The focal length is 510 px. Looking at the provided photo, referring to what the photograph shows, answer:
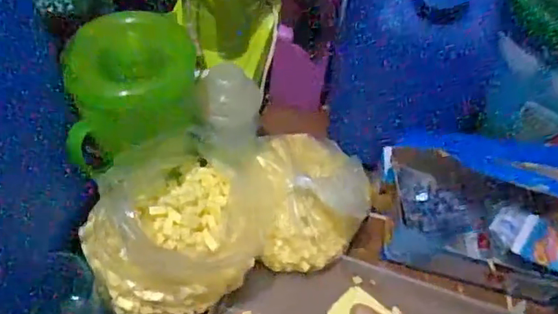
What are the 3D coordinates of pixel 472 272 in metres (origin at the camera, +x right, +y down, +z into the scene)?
(0.189, 0.114, 0.531)

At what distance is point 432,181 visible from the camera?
1.766 feet

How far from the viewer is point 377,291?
0.549m

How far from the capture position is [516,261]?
1.679ft

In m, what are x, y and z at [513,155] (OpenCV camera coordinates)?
(0.246, -0.002, 0.568)

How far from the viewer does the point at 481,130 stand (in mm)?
587

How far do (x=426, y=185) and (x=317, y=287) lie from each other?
15.5cm

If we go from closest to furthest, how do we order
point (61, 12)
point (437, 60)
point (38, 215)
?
1. point (38, 215)
2. point (61, 12)
3. point (437, 60)

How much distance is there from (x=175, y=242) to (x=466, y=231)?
0.287 meters

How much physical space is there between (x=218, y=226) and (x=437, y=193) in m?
0.224

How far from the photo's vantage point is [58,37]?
534mm

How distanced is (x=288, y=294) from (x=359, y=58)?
0.293 metres

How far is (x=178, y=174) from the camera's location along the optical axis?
55.1 cm

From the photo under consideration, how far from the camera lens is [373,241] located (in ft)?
1.955

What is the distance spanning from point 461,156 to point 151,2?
40.2 cm

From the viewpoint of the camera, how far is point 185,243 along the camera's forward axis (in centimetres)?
47.4

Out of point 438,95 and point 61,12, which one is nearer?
point 61,12

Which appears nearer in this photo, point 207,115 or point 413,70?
point 207,115

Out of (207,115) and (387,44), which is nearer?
(207,115)

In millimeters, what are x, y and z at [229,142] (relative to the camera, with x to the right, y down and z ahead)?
(-54, -16, 544)

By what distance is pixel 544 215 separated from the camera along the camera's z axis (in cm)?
51.2

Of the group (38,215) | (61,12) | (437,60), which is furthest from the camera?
(437,60)
